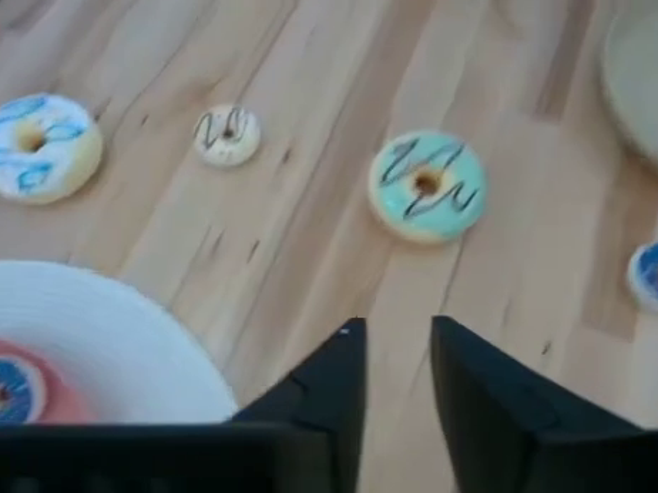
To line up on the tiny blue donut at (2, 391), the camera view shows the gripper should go down.
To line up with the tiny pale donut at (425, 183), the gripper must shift right.
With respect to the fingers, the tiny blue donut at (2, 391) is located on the left.
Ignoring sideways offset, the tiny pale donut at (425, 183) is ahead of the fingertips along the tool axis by twenty-three centimetres.
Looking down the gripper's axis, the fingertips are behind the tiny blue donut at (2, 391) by thirteen centimetres.
